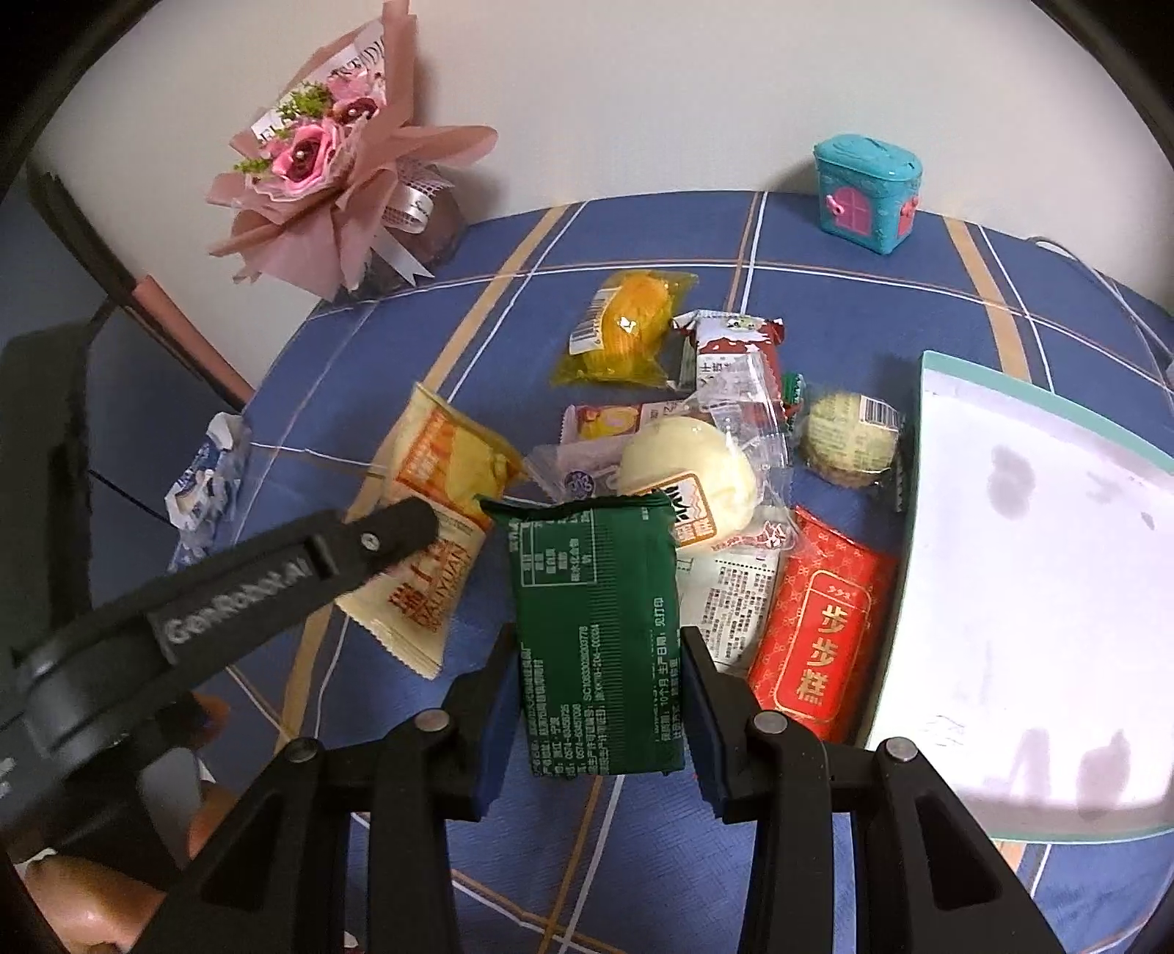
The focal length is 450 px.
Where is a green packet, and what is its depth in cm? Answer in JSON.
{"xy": [593, 568], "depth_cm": 10.8}
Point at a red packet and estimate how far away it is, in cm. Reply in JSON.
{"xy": [808, 671], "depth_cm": 15.8}
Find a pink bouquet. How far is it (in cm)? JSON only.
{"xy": [348, 173], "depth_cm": 27.2}
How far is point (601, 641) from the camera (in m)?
0.10
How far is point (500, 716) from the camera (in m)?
0.08
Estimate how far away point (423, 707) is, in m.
0.22
